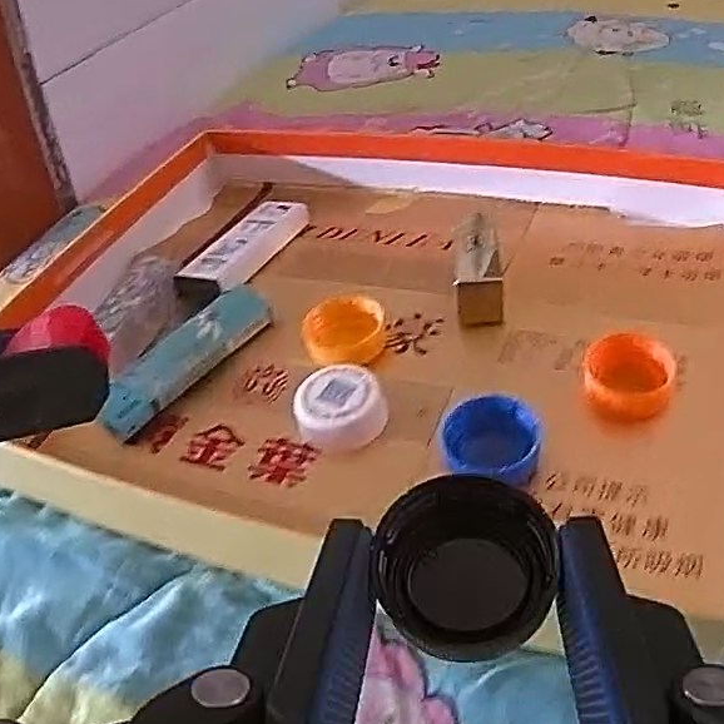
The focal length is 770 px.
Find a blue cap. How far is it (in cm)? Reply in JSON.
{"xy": [487, 436], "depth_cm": 24.6}
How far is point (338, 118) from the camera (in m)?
0.482
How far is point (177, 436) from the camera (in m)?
0.261
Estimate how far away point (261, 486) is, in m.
0.242
